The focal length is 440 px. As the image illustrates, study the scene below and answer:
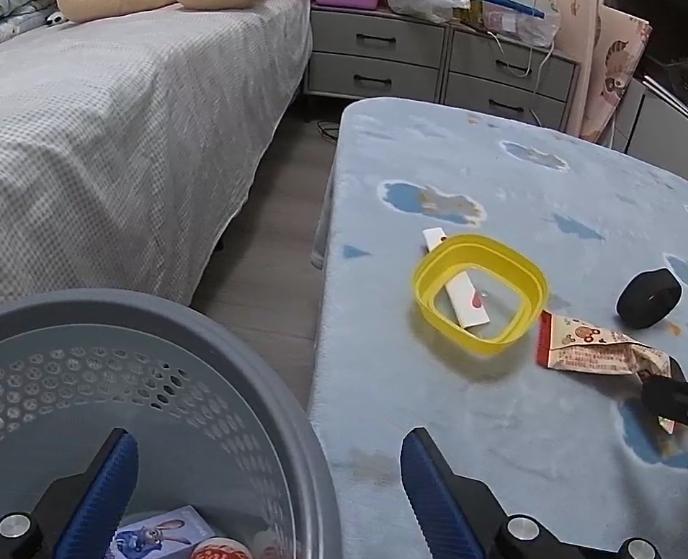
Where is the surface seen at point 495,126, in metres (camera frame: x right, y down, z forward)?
(0.201, -0.201, 0.533)

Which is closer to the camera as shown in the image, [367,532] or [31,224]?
[367,532]

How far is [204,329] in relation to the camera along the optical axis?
0.663ft

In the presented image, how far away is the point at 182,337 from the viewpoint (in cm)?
20.7

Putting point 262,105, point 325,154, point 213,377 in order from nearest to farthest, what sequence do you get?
1. point 213,377
2. point 262,105
3. point 325,154

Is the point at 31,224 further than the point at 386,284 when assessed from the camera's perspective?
Yes

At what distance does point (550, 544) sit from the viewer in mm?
67

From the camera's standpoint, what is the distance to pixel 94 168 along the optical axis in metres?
0.392

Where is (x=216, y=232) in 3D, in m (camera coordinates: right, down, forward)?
(-0.233, -0.090, 0.798)

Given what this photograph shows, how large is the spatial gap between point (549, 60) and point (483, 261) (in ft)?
4.641

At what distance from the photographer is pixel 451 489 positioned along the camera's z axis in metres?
0.087

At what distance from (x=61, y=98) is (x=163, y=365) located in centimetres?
33.8

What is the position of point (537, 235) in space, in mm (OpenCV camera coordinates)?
(162, -40, 344)

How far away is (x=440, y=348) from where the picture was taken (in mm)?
239

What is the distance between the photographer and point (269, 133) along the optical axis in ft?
3.417

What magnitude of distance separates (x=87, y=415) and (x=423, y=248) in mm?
260

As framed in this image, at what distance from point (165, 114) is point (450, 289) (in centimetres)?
44.1

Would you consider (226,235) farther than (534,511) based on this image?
Yes

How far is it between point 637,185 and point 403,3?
1080 millimetres

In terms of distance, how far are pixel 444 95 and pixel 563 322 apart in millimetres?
1377

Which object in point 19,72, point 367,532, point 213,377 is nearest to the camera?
point 367,532

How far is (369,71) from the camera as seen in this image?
55.71 inches

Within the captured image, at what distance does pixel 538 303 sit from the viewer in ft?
0.750
